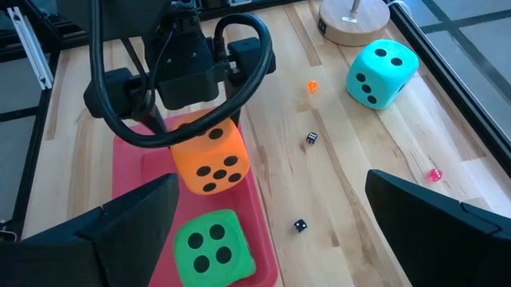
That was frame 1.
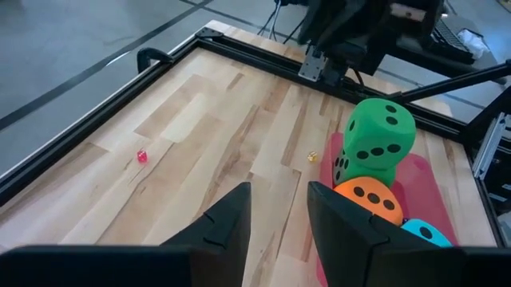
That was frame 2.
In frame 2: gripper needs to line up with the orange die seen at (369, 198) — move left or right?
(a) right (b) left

(a) right

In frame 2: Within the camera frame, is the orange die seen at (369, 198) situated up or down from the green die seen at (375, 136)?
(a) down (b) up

(a) down

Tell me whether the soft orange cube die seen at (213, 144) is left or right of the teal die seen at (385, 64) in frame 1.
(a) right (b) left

(b) left

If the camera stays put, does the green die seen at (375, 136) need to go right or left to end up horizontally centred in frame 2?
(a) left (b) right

(a) left

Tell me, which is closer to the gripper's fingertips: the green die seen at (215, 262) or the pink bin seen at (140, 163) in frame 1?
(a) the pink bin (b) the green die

(b) the green die

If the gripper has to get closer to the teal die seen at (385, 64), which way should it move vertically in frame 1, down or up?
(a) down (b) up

(b) up

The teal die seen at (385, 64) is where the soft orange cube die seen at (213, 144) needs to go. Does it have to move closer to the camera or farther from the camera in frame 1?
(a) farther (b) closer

(a) farther

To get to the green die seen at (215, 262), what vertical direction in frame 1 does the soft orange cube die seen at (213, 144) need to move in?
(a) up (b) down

(b) down

